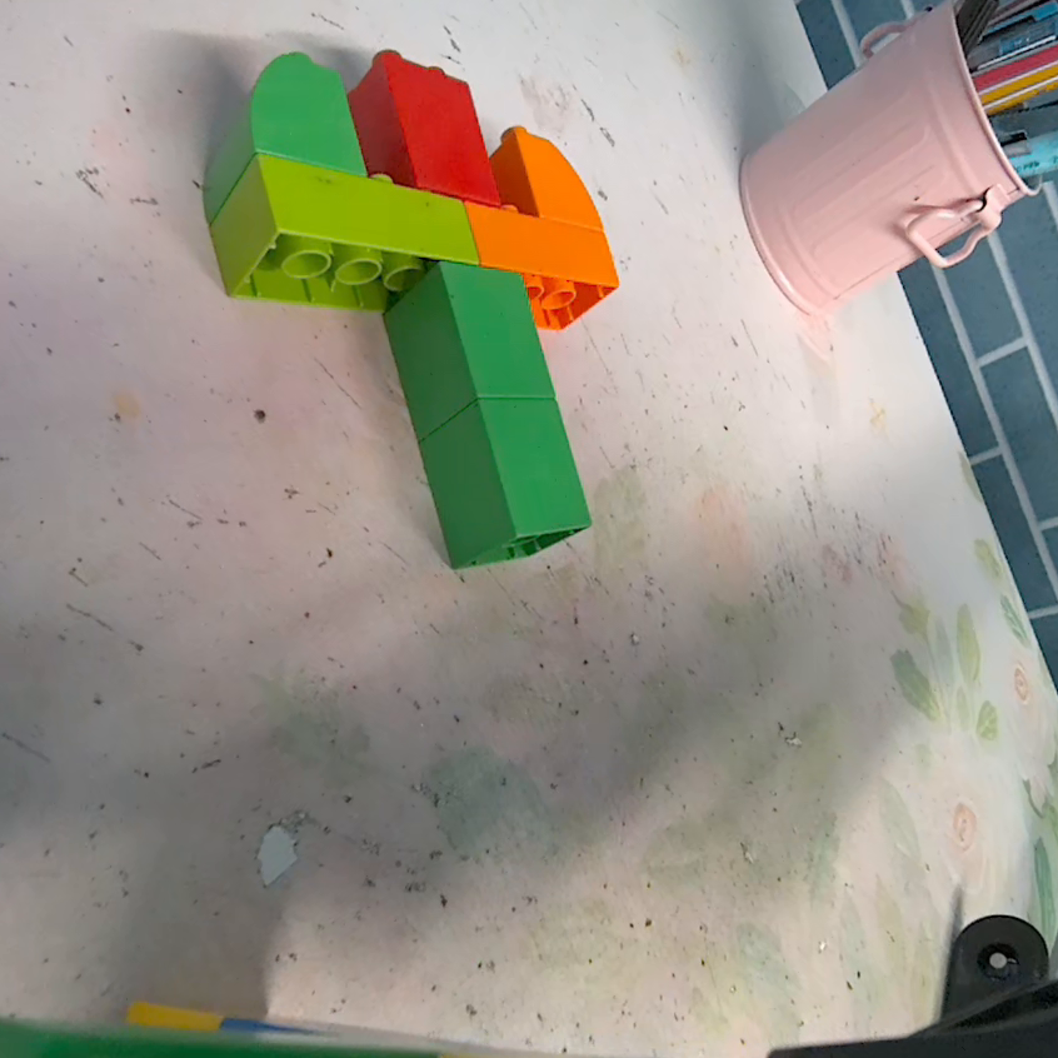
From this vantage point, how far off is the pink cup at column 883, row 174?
about 400 mm

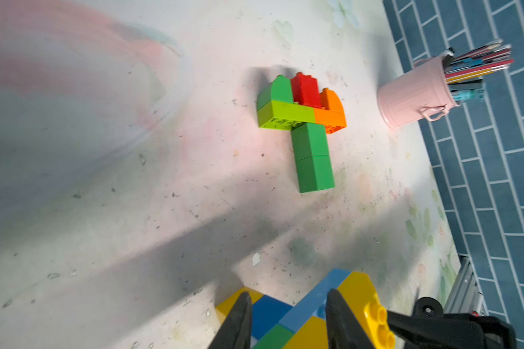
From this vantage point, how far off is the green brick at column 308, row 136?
about 267 mm

